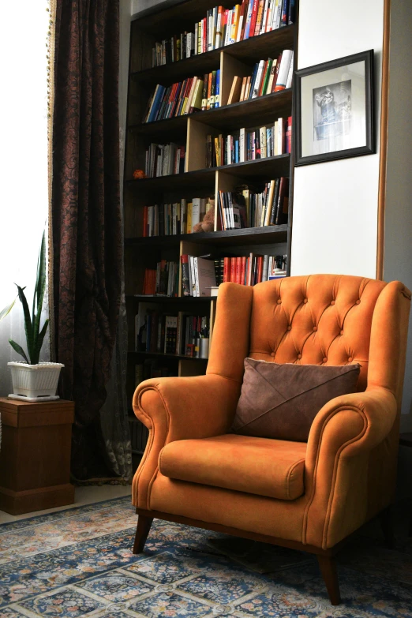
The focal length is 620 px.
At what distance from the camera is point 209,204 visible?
143 inches

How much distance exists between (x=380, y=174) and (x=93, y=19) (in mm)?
1847

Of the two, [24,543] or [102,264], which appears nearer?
[24,543]

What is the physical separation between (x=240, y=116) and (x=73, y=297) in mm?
1421

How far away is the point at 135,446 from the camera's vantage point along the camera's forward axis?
3.85 m

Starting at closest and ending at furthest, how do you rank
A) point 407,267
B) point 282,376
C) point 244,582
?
point 244,582, point 282,376, point 407,267

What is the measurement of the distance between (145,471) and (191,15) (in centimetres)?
293

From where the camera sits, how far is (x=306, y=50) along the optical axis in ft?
9.98

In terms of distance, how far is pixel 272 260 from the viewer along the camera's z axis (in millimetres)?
3285

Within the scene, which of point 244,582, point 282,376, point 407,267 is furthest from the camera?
point 407,267

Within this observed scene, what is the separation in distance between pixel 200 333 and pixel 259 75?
4.83ft

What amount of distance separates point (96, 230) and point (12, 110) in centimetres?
74

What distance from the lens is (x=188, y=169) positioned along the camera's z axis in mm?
3600

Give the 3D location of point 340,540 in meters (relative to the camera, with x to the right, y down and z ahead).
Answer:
(0.41, 0.70, 1.87)

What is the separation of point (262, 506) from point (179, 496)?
306mm

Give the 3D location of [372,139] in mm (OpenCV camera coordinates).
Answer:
(740, -755, 2754)

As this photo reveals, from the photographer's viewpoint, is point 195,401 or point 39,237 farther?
point 39,237

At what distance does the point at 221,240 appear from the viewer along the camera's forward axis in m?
3.55

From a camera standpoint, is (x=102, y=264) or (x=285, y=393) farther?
(x=102, y=264)

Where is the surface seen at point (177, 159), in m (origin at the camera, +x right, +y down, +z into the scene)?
(-0.18, -0.93, 3.82)

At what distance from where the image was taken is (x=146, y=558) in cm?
216

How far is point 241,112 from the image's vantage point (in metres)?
3.47

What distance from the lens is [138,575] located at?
2000 mm
